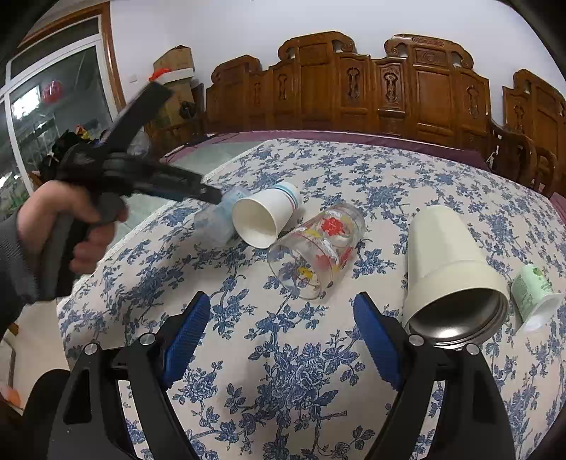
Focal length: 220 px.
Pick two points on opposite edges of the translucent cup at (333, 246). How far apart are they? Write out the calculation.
Actual span ≈ 11.4 cm
Opposite edges: (280, 281), (365, 226)
Span in pixels = √((365 − 280)² + (281 − 226)²) = 101 px
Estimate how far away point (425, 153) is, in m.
0.761
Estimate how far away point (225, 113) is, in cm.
155.5
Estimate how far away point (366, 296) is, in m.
0.109
